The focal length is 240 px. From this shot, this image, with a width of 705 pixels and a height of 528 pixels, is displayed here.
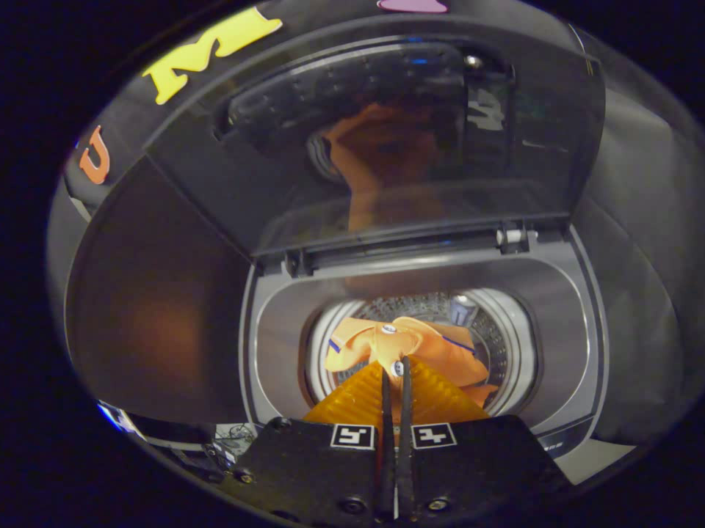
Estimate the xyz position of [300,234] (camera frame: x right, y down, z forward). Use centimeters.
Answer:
(-5.0, -3.2, 22.6)

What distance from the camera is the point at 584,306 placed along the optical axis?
124 millimetres

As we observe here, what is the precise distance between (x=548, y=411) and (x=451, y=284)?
0.545 feet

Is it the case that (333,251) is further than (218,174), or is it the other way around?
(333,251)

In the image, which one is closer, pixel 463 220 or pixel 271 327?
pixel 463 220

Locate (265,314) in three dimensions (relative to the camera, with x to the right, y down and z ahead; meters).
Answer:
(-0.094, 0.059, 0.239)

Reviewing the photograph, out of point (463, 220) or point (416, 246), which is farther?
point (416, 246)

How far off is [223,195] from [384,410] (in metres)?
0.228

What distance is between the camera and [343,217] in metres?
0.205

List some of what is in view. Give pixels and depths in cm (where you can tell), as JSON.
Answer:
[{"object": "top-loading washing machine", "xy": [568, 308], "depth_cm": 13.9}, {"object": "orange garment", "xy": [429, 348]}, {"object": "dark panel", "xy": [157, 308]}, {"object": "lid hinge", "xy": [512, 236], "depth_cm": 17.1}]

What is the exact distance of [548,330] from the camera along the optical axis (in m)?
0.159

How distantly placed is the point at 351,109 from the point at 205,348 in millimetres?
319

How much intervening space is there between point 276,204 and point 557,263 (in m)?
0.253

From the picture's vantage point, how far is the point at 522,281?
0.612ft

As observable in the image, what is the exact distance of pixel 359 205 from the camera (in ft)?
0.633

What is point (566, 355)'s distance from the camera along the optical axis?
12.6 centimetres

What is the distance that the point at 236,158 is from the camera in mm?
162

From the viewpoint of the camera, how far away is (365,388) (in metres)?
0.106
